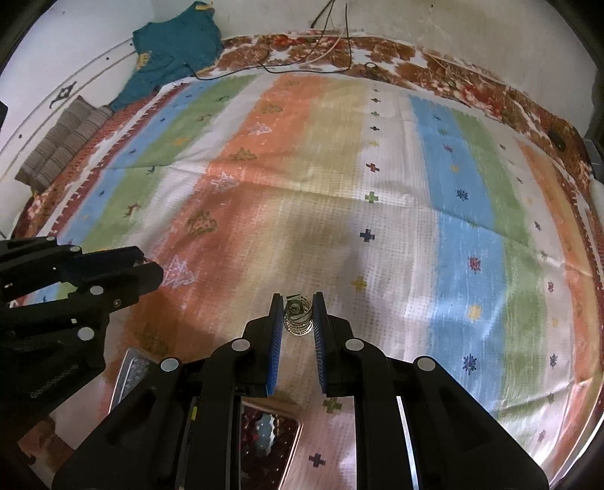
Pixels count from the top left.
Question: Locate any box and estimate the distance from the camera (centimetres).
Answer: (x=270, y=437), 14.1 cm

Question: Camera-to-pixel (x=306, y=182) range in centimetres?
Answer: 28.5

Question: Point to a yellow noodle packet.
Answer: not in view

